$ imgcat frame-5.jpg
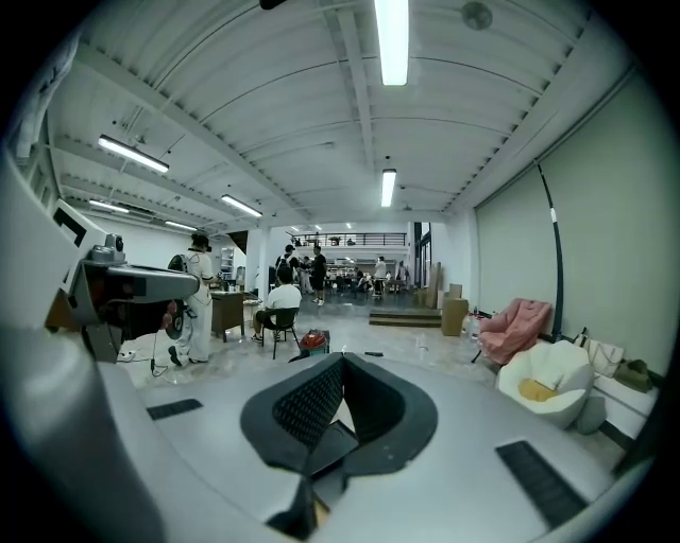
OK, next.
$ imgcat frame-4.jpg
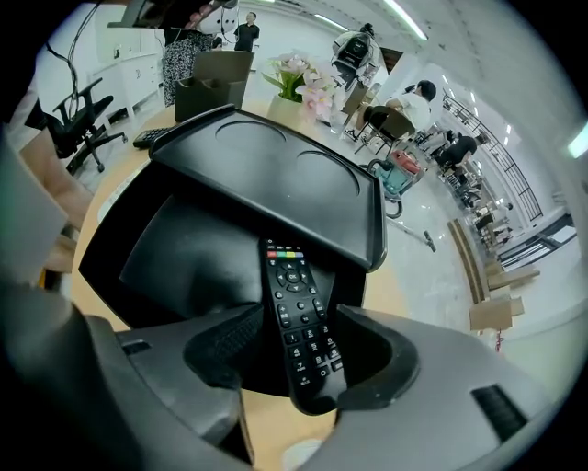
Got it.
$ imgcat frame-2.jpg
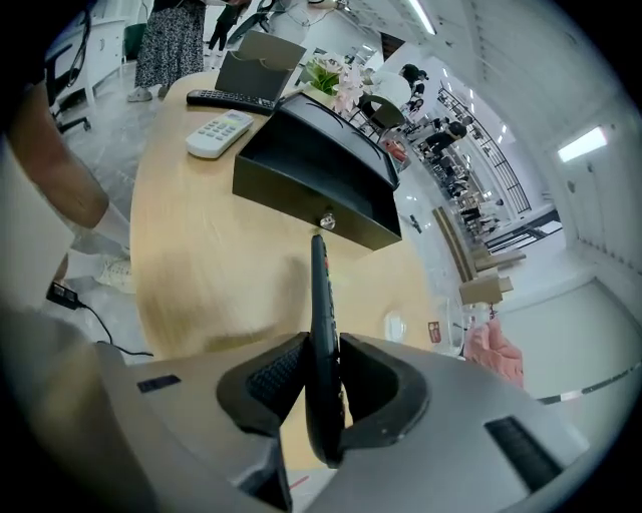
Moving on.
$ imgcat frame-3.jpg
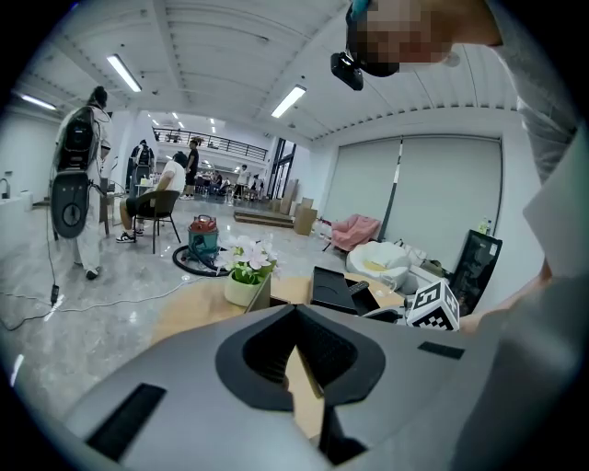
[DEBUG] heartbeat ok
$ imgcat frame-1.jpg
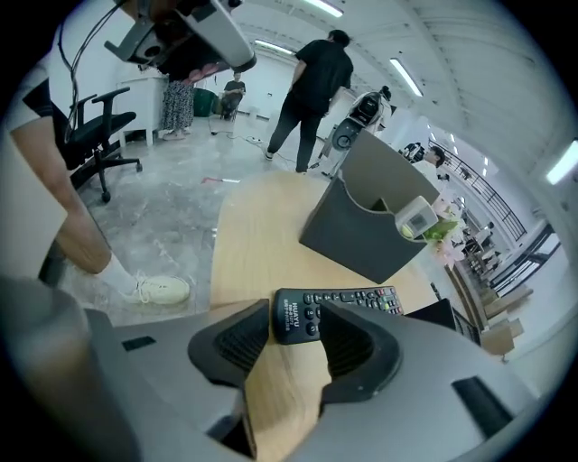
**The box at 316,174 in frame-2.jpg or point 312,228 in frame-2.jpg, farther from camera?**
box at 316,174 in frame-2.jpg

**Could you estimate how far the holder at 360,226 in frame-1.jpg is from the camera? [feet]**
0.5

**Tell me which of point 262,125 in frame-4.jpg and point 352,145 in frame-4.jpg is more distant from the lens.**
point 352,145 in frame-4.jpg

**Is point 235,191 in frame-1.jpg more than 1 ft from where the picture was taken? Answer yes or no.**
No

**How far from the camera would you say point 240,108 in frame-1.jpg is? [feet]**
13.0

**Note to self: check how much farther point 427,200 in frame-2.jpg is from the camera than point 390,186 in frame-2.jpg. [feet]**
8.1

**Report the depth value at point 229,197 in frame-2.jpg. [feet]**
0.5

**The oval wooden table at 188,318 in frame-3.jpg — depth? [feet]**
0.9

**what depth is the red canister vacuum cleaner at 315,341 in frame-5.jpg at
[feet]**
5.3

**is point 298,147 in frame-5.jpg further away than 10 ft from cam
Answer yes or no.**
No

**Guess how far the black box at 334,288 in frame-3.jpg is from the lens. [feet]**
1.5

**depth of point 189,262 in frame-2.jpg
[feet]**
0.4

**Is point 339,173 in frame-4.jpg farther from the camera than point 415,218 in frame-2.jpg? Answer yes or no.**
No

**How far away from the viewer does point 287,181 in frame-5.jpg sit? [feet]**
9.0

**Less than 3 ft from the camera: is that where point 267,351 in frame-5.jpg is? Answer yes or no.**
No

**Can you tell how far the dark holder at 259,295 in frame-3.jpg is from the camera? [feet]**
0.7

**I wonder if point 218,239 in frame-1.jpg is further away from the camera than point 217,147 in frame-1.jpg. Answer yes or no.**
No

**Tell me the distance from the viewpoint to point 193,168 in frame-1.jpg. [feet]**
3.1

